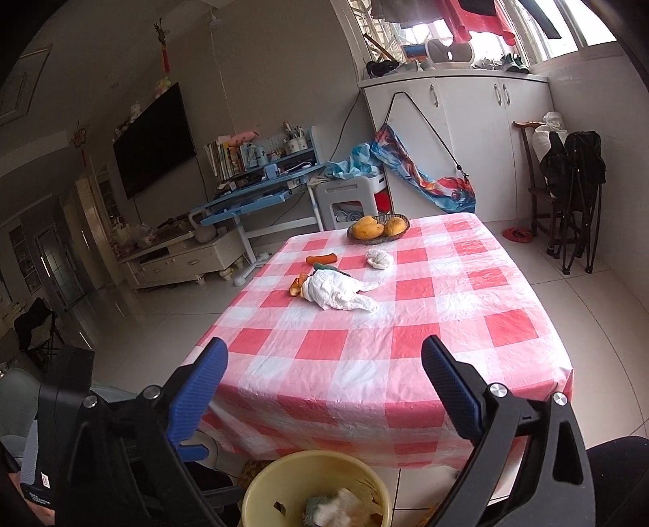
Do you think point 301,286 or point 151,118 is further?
point 151,118

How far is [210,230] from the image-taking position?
5.375 feet

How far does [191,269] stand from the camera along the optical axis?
177.0 centimetres

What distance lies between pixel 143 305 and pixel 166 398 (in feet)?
8.005

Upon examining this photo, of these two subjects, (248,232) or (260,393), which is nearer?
(260,393)

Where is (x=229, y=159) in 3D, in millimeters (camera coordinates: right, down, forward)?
(-650, -776, 1507)

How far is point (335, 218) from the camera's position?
57.68 inches

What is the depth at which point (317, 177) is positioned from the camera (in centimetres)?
140.5

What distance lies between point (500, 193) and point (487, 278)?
48.38 inches

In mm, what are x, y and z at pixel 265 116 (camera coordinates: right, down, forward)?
(-409, -1076, 1448)

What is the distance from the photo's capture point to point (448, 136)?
3.483ft

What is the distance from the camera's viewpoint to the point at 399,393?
0.202 metres

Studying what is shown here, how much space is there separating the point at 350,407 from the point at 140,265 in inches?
102.08

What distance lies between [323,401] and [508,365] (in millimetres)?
185

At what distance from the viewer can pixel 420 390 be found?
0.198 metres

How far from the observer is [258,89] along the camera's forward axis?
4.411ft

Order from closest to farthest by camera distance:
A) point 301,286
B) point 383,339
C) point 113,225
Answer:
point 383,339, point 301,286, point 113,225

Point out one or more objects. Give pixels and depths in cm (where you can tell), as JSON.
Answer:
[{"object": "crumpled white tissue", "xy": [337, 294], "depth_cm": 36.1}, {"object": "white stool", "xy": [349, 199], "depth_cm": 133.6}, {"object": "green scrap", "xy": [325, 267], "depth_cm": 41.4}, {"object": "orange peel", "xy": [298, 284], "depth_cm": 42.0}, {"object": "bin", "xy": [260, 495]}, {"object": "small white wad", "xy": [379, 258], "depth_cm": 42.9}]
